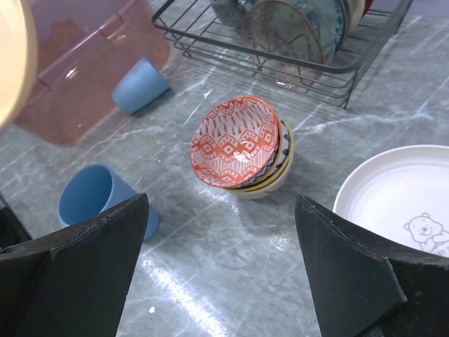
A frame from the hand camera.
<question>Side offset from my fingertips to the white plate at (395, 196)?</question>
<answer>right 200 mm</answer>
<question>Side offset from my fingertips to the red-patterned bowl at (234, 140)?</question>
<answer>right 11 mm</answer>
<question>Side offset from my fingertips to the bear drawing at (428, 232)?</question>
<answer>right 221 mm</answer>
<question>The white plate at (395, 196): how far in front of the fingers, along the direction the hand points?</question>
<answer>101 mm</answer>
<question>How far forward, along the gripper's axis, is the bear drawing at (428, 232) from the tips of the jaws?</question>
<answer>56 mm</answer>
